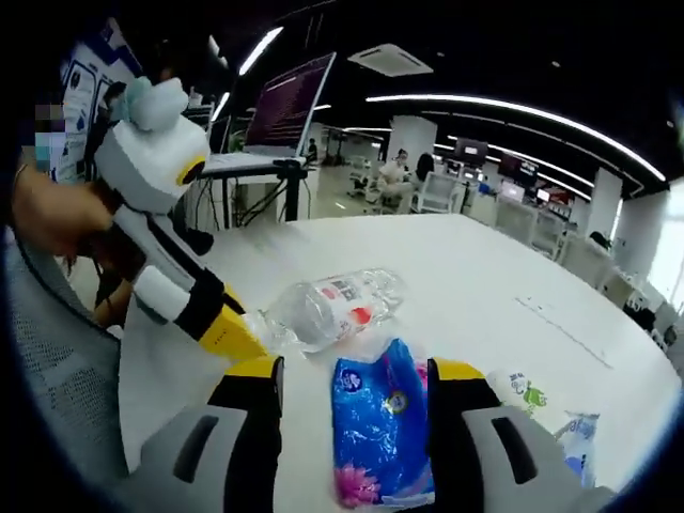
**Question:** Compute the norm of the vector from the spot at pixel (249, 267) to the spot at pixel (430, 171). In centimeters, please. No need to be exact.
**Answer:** ~278 centimeters

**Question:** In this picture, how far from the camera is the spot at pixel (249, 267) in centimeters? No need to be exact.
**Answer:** ~31 centimeters

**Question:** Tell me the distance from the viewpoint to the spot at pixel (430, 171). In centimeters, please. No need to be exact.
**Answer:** ~257 centimeters

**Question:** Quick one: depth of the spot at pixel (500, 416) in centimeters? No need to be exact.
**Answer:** ~4 centimeters

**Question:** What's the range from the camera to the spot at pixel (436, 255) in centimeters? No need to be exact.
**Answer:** ~46 centimeters

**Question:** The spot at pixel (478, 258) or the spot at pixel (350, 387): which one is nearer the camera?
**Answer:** The spot at pixel (350, 387)

